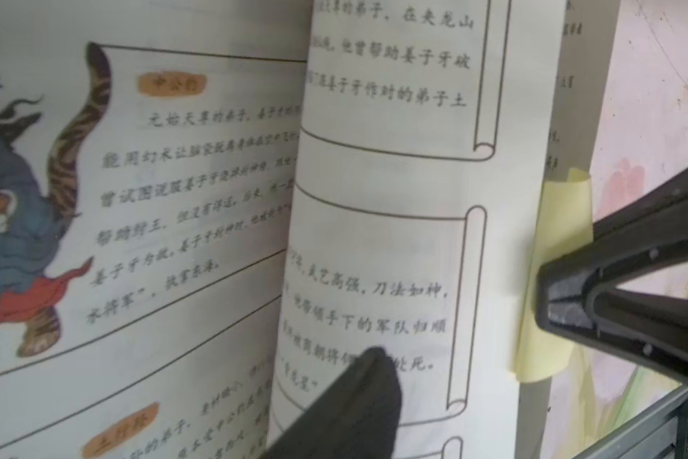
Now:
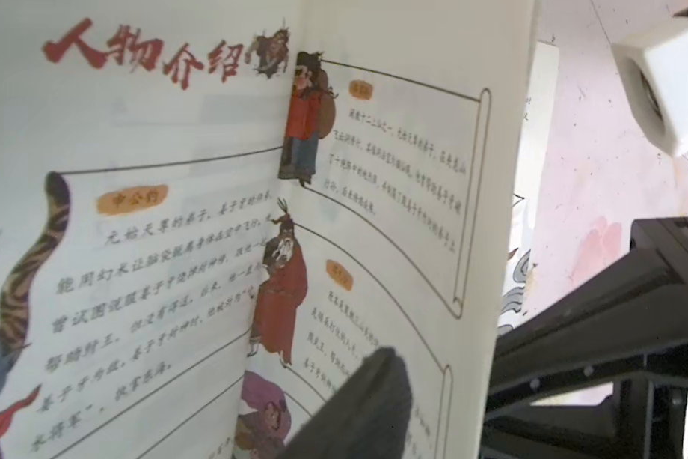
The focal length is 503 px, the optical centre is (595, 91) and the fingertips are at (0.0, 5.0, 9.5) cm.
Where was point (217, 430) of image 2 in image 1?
[265, 340]
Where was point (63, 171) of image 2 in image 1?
[102, 43]
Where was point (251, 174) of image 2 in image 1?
[287, 83]
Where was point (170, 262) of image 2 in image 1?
[212, 157]
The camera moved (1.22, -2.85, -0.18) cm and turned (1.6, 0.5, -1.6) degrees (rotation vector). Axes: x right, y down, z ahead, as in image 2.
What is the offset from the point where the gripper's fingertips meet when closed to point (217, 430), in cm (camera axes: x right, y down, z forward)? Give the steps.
In image 1: (265, 340)
Lens distortion: small
Without the rotation = (265, 340) rotated by (-1.6, -0.5, 1.6) degrees = (247, 350)
Disparity in y = 350 - 430 = -80 px
Pixels from centre = 350 - 91 = 259 px
Depth = (focal length * move down - pixels from centre * move ahead) / disparity = (503 * (-2.85) - 259 * (-0.18)) / (-80) = (-1433.55 - (-46.62)) / (-80) = -1386.93 / (-80) = 17.3 cm
Right of the camera ≈ -13.1 cm
Down from the camera ≈ 11.0 cm
Offset = (right, down, depth) - fingertips = (-13.1, 11.0, 17.3) - (0.0, 5.0, 9.5) = (-13.1, 6.0, 7.8) cm
Would the fingertips close on that exact spot? no
